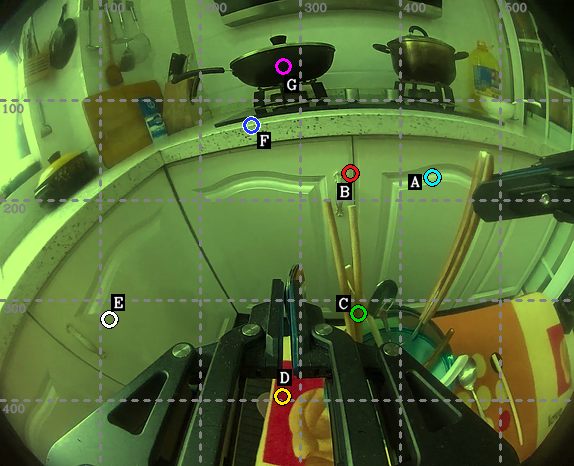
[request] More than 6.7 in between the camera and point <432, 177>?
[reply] Yes
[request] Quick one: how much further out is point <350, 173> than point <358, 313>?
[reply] Roughly 11.0 in
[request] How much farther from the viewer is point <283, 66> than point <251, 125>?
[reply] Roughly 3.0 in
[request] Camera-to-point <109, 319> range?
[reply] Roughly 12.2 in
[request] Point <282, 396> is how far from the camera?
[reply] Roughly 9.5 in
